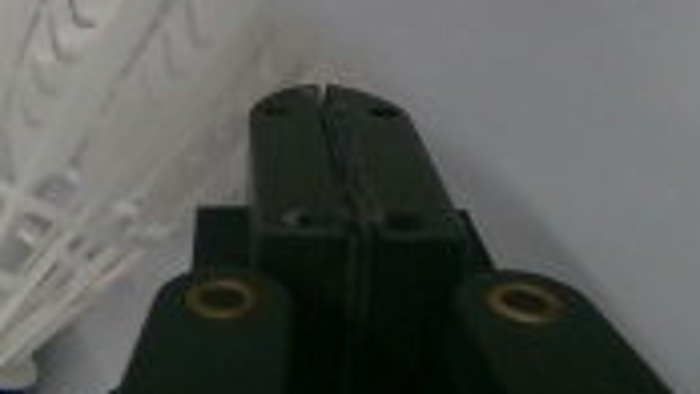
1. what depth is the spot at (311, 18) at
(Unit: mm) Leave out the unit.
145
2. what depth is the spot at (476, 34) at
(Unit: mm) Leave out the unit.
143
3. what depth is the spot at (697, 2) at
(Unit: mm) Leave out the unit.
145
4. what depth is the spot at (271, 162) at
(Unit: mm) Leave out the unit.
87
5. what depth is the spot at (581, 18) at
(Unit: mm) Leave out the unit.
144
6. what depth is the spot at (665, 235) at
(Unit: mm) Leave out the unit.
134
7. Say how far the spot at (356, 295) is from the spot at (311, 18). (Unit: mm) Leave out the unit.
77
